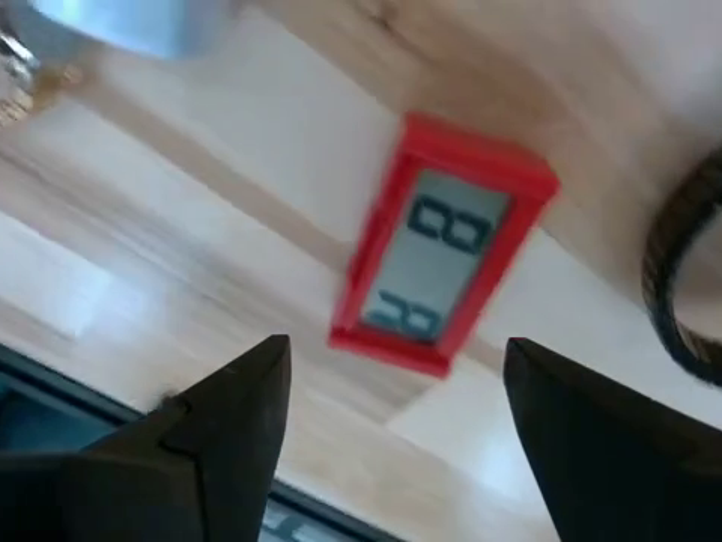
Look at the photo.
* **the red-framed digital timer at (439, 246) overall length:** 2.5 inches
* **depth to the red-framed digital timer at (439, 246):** 4.5 inches
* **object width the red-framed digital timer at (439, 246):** 1.4 inches
